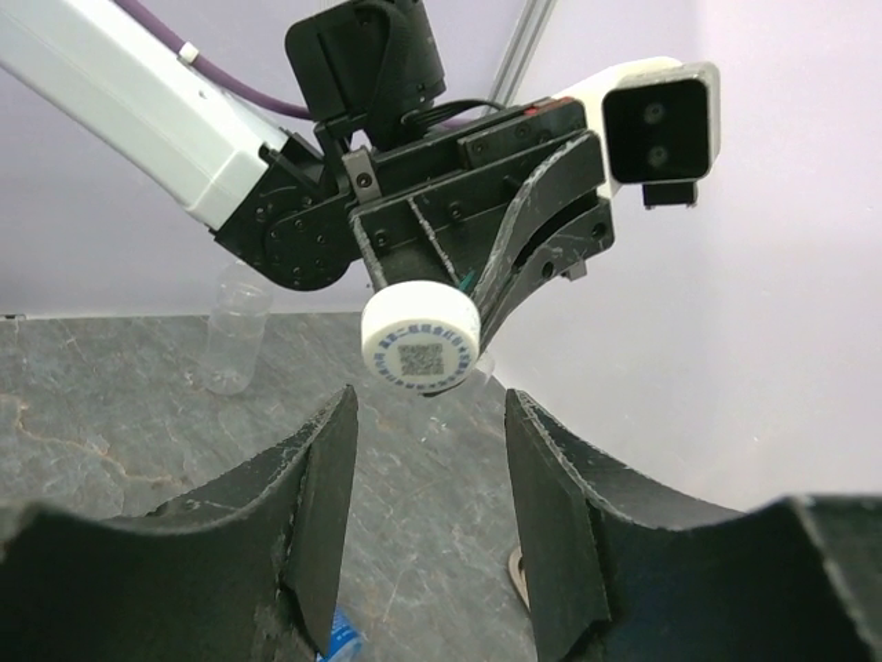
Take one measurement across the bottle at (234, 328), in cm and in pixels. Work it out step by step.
Physical size ≈ 6.0 cm
Edges: (209, 322), (262, 335)
Size in the image = √((262 − 209)² + (335 − 322)²) = 55 px
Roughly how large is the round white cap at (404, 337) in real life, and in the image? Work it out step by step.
Physical size ≈ 2.9 cm
Edges: (361, 337), (480, 337)
Size in the image = 480 − 361 = 119 px
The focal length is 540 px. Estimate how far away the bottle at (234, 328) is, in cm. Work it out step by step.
Distance = focal length × physical size ÷ size in the image = 540 × 6.0 ÷ 55 = 58.9 cm
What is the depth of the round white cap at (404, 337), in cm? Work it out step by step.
Distance = focal length × physical size ÷ size in the image = 540 × 2.9 ÷ 119 = 13.2 cm
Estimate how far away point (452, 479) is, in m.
0.679
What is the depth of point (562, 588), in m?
0.086
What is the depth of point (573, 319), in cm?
83.2
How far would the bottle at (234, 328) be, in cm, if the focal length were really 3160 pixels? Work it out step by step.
Distance = focal length × physical size ÷ size in the image = 3160 × 6.0 ÷ 55 = 344.7 cm
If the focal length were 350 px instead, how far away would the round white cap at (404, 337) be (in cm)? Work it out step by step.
Distance = focal length × physical size ÷ size in the image = 350 × 2.9 ÷ 119 = 8.5 cm
